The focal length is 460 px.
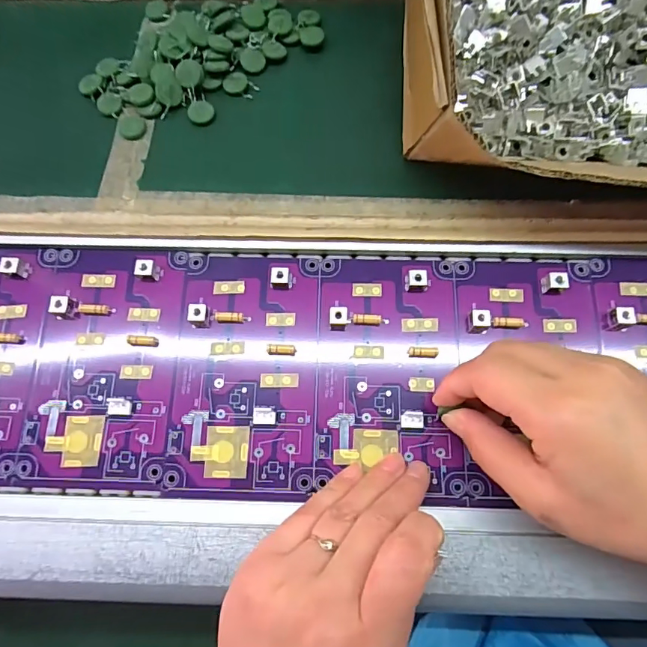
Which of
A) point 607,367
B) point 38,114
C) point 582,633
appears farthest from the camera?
point 582,633

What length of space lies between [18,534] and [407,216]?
0.907ft

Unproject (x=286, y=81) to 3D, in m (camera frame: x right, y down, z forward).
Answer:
(-0.026, -0.167, 0.317)

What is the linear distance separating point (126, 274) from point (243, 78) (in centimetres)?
15.6

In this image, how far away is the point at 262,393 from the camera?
0.873 feet

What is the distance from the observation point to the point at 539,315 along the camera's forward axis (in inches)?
10.91

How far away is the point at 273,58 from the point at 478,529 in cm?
32.2

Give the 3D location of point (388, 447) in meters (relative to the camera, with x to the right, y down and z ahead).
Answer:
(0.036, 0.069, 0.256)

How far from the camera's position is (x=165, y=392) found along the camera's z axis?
10.48 inches

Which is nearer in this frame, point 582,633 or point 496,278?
point 496,278

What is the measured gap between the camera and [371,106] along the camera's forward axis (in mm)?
307

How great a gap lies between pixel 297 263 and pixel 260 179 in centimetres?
5.9

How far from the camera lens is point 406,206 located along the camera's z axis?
28.3cm

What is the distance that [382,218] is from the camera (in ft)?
0.922

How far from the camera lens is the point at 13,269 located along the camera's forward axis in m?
0.282

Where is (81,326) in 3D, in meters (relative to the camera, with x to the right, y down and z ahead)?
(-0.147, 0.002, 0.279)

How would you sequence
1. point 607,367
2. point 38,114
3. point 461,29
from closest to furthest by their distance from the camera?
point 607,367 → point 461,29 → point 38,114

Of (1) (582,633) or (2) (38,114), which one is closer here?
(2) (38,114)

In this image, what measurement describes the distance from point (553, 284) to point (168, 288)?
23.4 centimetres

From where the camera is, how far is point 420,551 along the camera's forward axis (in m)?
0.187

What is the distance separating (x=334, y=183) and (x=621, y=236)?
0.592 ft

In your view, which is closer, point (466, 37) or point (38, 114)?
point (466, 37)

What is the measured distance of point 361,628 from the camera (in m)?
0.178
